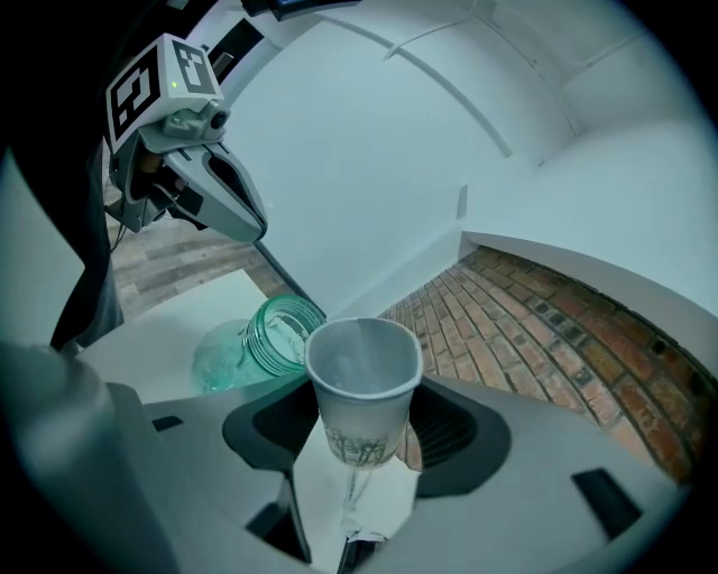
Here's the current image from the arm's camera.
- the surface at (329, 158) ↔ the white paper cup at (361, 387) distance: 145.6 centimeters
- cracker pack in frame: No
